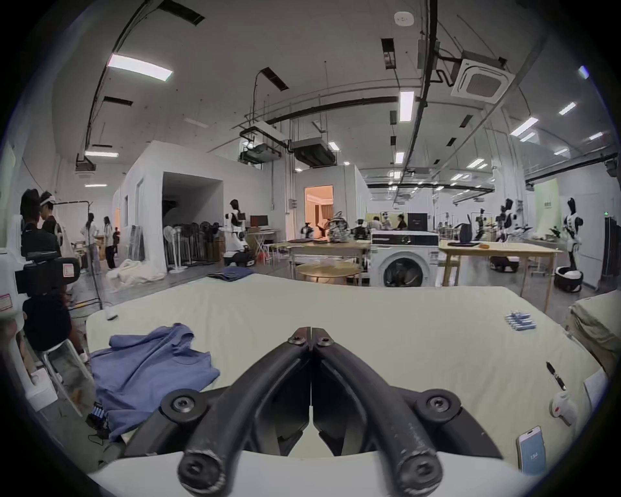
Q: Distance from pixel (x=265, y=192) to pixel (x=224, y=248) in cm? Say it as you would aloud.
A: Two hundred seventy-four centimetres.
Q: Can you measure pixel (x=380, y=152) to pixel (x=353, y=138) in cm? Say it as you would aloud.
A: One hundred fifty-four centimetres.
Q: Depth estimate for pixel (x=265, y=192), please. In cm, please. Say it as you would aloud.
A: Six hundred fifty-six centimetres.
Q: What is the true 3D distance from pixel (x=181, y=231) to pixel (x=426, y=128) in cm? Say it as you would aloud.
A: Nine hundred eighty-two centimetres.
Q: Assess if pixel (x=181, y=231) is at a larger distance from the camera than pixel (x=224, y=248).
A: No.
Q: What distance separates pixel (x=422, y=331) from the camera in cm? Say it as you would aloud.
A: Fifty-two centimetres.
Q: What's the distance to pixel (x=380, y=152) from the camera position in cm? Say it as you would aloud.
A: Seven hundred ninety-six centimetres.
